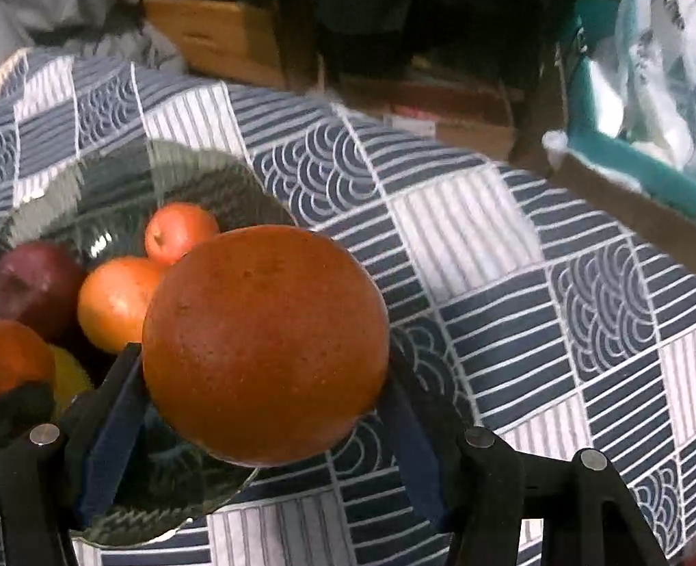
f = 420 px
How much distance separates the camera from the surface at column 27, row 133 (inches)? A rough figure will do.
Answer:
About 12 in.
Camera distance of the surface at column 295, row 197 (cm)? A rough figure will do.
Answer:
Approximately 26 cm.
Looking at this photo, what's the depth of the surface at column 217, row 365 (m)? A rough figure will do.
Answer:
0.09 m or so.
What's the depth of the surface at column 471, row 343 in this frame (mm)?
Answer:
209 mm from the camera.
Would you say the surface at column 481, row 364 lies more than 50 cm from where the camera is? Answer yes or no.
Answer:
No.
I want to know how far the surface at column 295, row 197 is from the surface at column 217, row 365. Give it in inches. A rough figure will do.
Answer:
It's about 7 in.
